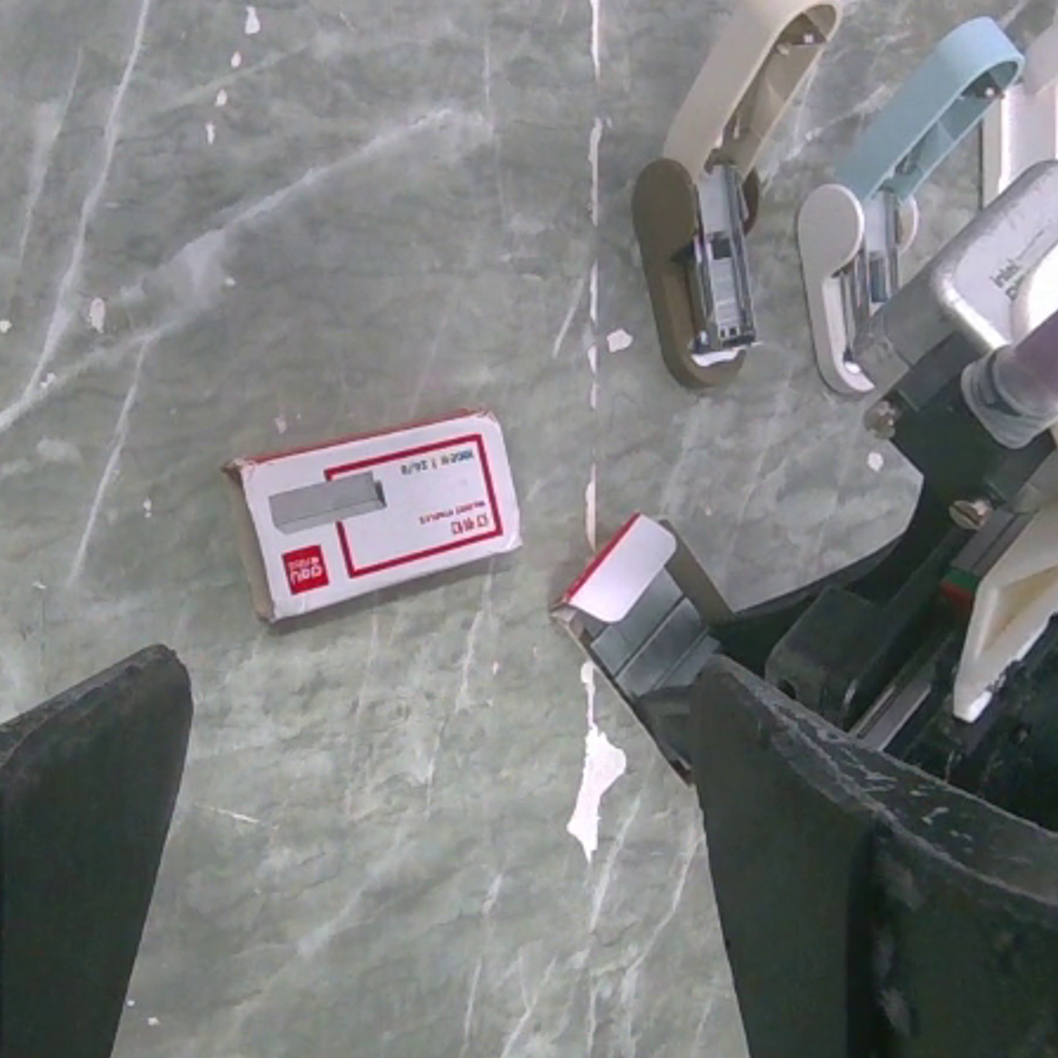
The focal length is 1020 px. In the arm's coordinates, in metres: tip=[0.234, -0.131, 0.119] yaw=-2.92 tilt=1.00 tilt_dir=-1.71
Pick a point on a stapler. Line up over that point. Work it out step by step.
Stapler: at (697, 192)
Spot straight below the gripper: (229, 623)
Gap right in the picture ≈ 0.121 m
Gap up in the picture ≈ 0.119 m
Picture right, in the arm's axes = (cos(yaw), sin(yaw)) = (cos(-2.92), sin(-2.92)) = (-0.976, -0.220)
Picture up, in the arm's axes = (-sin(yaw), cos(yaw)) = (0.220, -0.976)
Move = gap right · picture right + gap up · picture up = 0.121 · (-0.976, -0.220) + 0.119 · (0.220, -0.976) = (-0.092, -0.143) m
Goal = tip + move = (0.234, -0.131) + (-0.092, -0.143) = (0.142, -0.274) m
Length of the move = √((-0.092)² + (-0.143)²) = 0.170 m
Lined up before moving (within 0.02 m)? 0.170 ≥ 0.02, so no
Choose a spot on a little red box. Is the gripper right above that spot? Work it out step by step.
Little red box: at (379, 506)
Spot straight below the gripper: (229, 623)
Gap right in the picture ≈ 0.032 m
Gap up in the picture ≈ 0.029 m
Picture right, in the arm's axes = (cos(yaw), sin(yaw)) = (cos(-2.92), sin(-2.92)) = (-0.976, -0.220)
Picture up, in the arm's axes = (-sin(yaw), cos(yaw)) = (0.220, -0.976)
Move = gap right · picture right + gap up · picture up = 0.032 · (-0.976, -0.220) + 0.029 · (0.220, -0.976) = (-0.025, -0.035) m
Goal = tip + move = (0.234, -0.131) + (-0.025, -0.035) = (0.209, -0.166) m
Length of the move = √((-0.025)² + (-0.035)²) = 0.043 m
Lined up (within 0.02 m)? 0.043 ≥ 0.02, so no
